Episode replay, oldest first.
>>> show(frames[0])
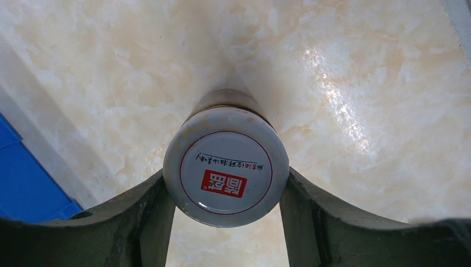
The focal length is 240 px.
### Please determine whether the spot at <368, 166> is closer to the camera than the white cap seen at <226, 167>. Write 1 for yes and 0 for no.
0

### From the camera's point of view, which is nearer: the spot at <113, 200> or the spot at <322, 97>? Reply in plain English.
Between the spot at <113, 200> and the spot at <322, 97>, the one that comes first in depth is the spot at <113, 200>.

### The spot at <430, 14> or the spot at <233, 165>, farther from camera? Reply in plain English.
Between the spot at <430, 14> and the spot at <233, 165>, the more distant from the lens is the spot at <430, 14>.

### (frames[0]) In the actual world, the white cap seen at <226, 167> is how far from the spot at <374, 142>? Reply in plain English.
The real-world distance between the white cap seen at <226, 167> and the spot at <374, 142> is approximately 14.5 cm.

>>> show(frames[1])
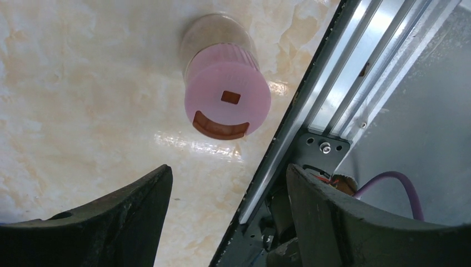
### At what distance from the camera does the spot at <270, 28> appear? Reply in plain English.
The distance from the camera to the spot at <270, 28> is 21.3 cm.

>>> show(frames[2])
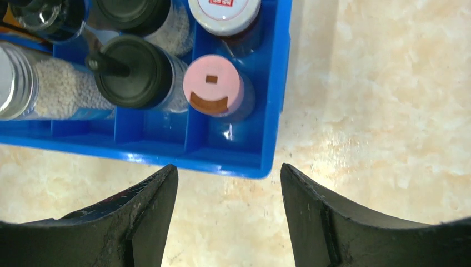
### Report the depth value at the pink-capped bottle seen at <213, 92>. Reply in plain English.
The picture puts the pink-capped bottle seen at <213, 92> at a depth of 19.2 cm.

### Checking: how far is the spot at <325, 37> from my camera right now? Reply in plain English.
By my estimate, the spot at <325, 37> is 28.1 cm from the camera.

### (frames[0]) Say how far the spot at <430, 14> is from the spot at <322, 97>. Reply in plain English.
As the crow flies, the spot at <430, 14> to the spot at <322, 97> is 8.9 cm.

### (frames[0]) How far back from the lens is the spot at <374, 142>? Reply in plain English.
Along the camera's viewing axis, the spot at <374, 142> is 19.7 cm out.

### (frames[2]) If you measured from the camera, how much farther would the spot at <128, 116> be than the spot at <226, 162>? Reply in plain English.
The distance from the camera to the spot at <128, 116> exceeds that to the spot at <226, 162> by 4.8 cm.

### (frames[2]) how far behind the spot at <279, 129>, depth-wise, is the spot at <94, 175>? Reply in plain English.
The camera's distance to the spot at <94, 175> is greater than its distance to the spot at <279, 129> by 4.7 cm.

